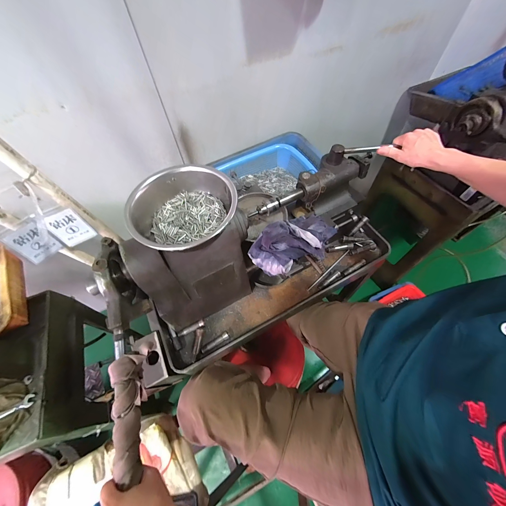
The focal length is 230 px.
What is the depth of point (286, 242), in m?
0.435
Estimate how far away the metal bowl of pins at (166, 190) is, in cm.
39.4
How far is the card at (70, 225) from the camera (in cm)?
47.0
